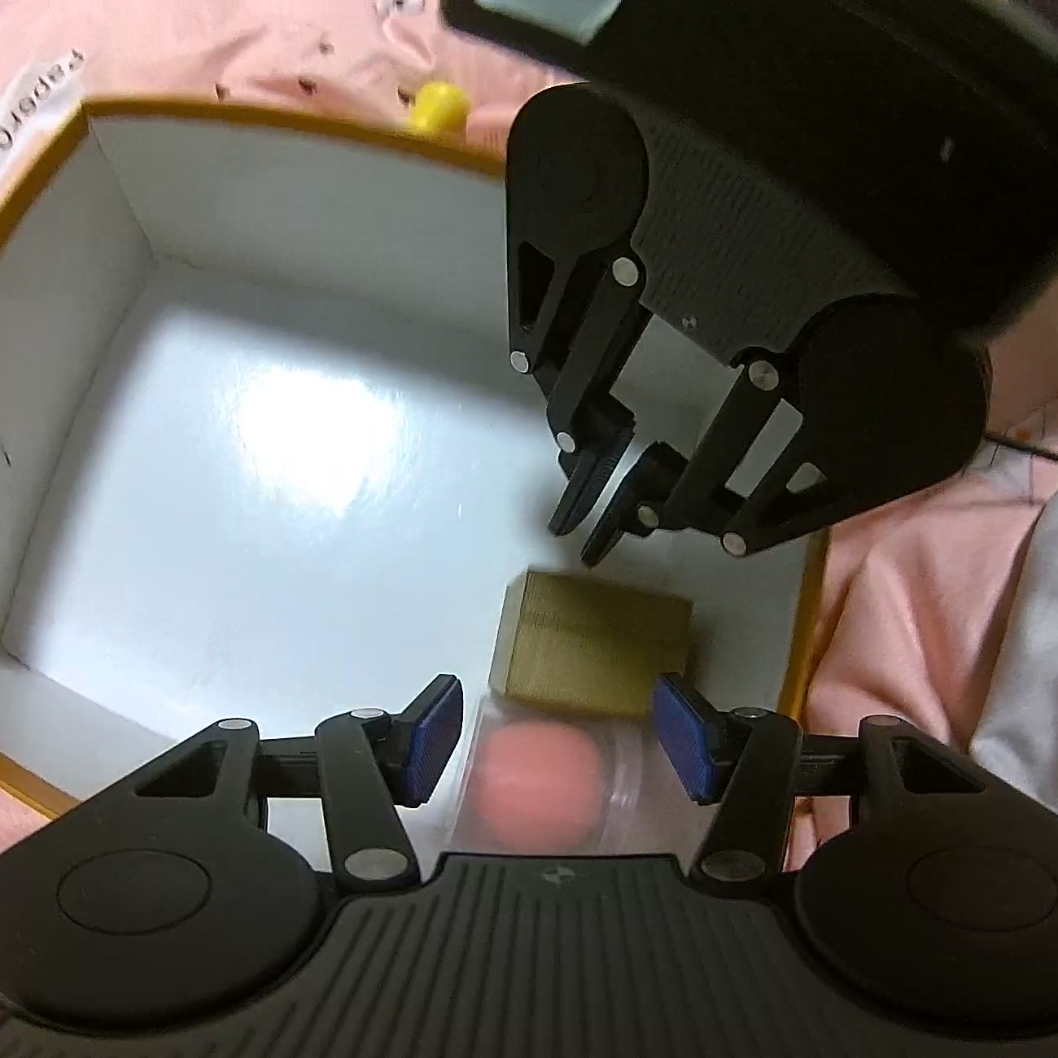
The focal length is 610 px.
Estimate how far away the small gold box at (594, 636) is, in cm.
19.6
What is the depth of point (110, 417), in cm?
21.2
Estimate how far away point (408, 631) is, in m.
0.218
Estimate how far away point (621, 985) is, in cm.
4.2
